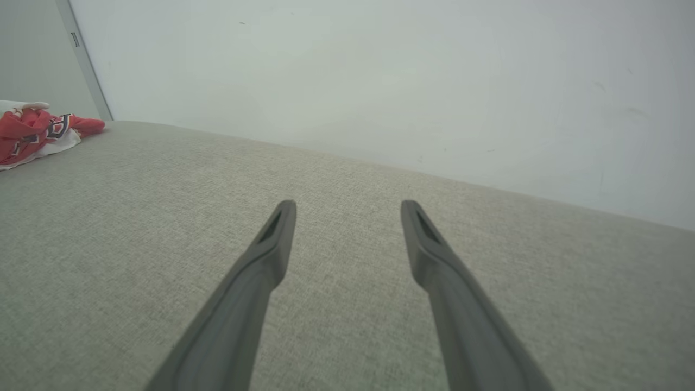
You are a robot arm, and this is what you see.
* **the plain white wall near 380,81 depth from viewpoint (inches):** 18
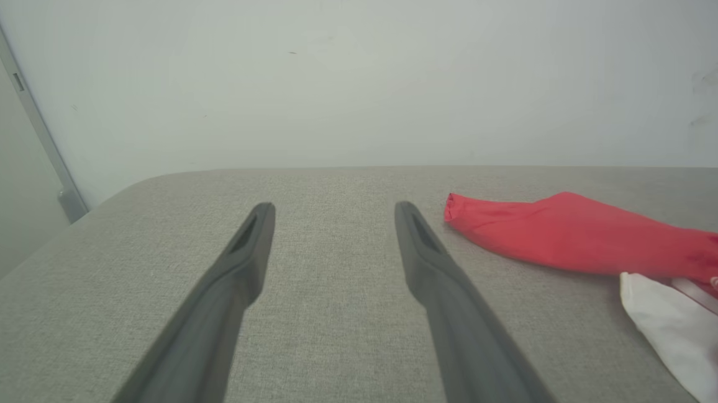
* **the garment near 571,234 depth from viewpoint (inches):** 11
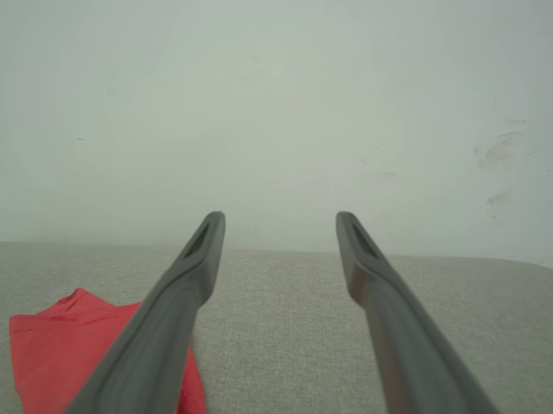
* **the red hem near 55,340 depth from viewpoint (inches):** 10
